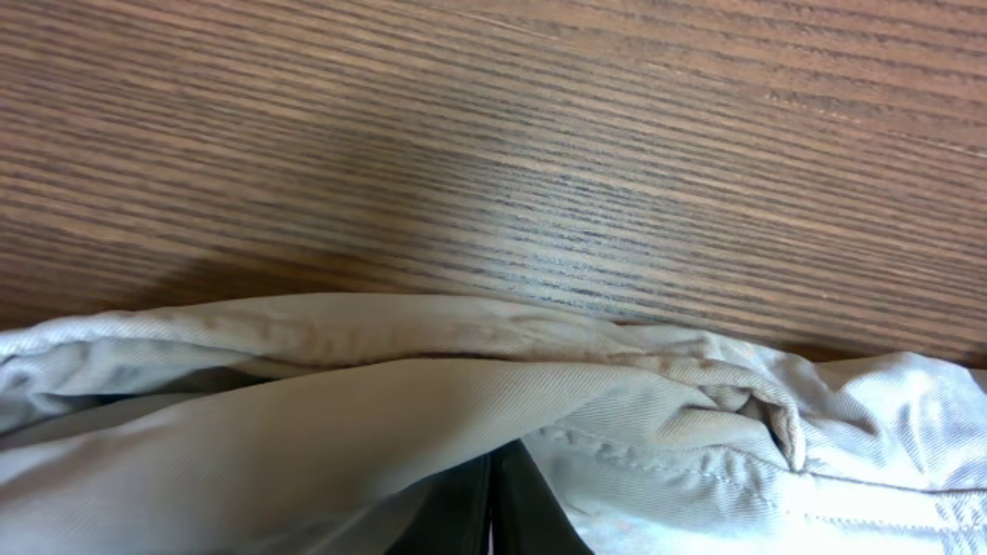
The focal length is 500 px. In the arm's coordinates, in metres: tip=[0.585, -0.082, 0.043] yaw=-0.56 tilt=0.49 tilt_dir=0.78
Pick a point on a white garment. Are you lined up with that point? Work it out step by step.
White garment: at (714, 444)
Where the gripper would land: (479, 423)
Gap right in the image ≈ 0.064 m
Gap up in the image ≈ -0.010 m
Image right, in the arm's axes = (cos(yaw), sin(yaw)) = (cos(-0.56), sin(-0.56)) = (0.847, -0.531)
Image up, in the arm's axes = (-sin(yaw), cos(yaw)) = (0.531, 0.847)
Move = gap right × image right + gap up × image up = 0.064 × (0.847, -0.531) + (-0.010) × (0.531, 0.847) = (0.049, -0.042) m
Target = tip + move = (0.585, -0.082) + (0.049, -0.042) = (0.634, -0.124) m
Length of the move = √(0.049² + (-0.042)²) = 0.065 m
Lined up (within 0.02 m)? 0.065 ≥ 0.02, so no
